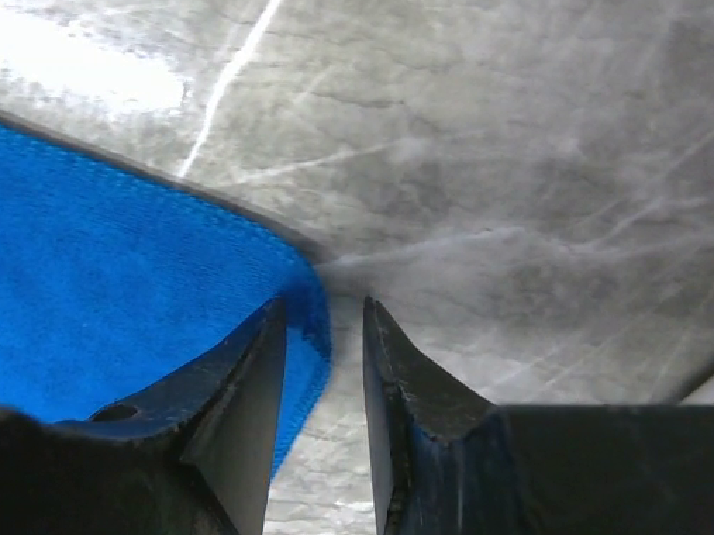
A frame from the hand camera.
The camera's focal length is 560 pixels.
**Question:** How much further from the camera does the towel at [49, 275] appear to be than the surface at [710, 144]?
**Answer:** 0.9 inches.

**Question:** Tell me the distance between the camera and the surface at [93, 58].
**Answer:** 4.5 inches.

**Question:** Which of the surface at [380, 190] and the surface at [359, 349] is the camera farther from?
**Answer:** The surface at [359, 349].

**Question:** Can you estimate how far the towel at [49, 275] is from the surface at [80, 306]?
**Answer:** 0.5 inches.

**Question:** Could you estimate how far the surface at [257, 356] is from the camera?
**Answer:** 4.2 inches.

